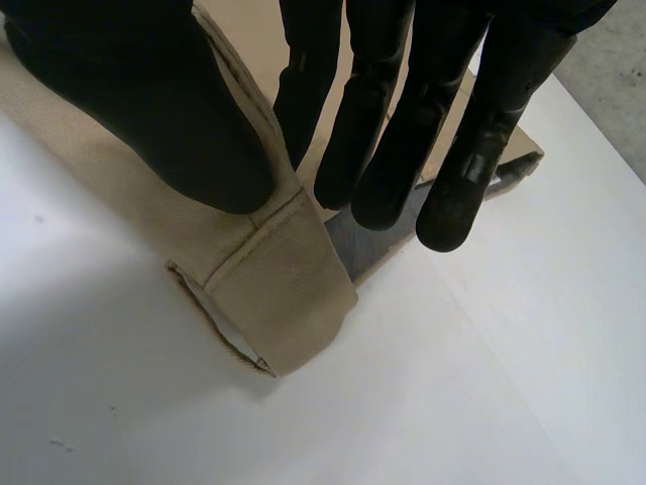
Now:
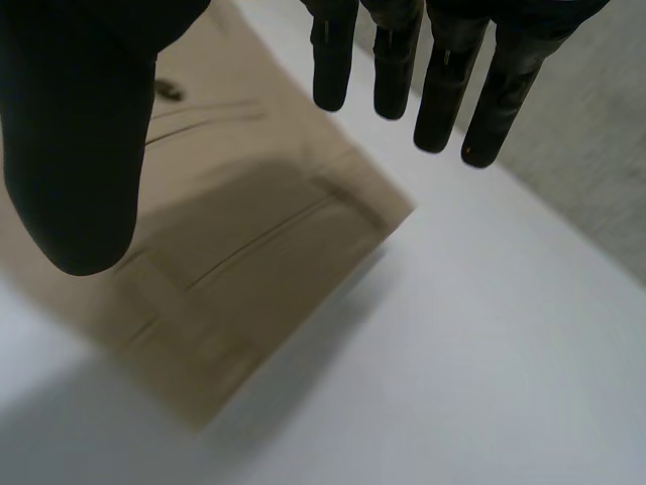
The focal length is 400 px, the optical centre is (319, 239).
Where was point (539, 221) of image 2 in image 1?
[637, 207]
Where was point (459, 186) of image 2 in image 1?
[561, 155]
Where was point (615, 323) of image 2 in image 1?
out of view
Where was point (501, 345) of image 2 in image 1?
[567, 300]
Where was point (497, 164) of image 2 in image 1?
[606, 141]
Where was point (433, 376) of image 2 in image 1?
[502, 304]
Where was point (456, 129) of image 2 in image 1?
[571, 98]
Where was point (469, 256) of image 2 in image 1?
[556, 219]
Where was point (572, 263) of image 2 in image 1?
out of view
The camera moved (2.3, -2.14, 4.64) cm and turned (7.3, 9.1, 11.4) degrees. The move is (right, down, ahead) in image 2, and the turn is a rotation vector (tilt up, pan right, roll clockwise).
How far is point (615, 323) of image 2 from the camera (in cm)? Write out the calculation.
Match in image 1: out of view, so can't triangulate
Estimated depth ~ 42.5 cm
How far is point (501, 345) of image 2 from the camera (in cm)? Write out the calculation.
Match in image 1: (567, 300)
Lens distortion: small
With the camera's turn undone = (567, 300) rotated by (-7.3, -9.1, -11.4) degrees = (502, 304)
Parallax in y = 304 - 345 = -41 px
Pixels from centre = 304 - 239 = 65 px
Depth = (focal length * move down - pixels from centre * move ahead) / parallax = (400 * (-2.14) - 65 * 4.64) / (-41) = (-856 - 301.6) / (-41) = -1157.6 / (-41) = 28.2 cm
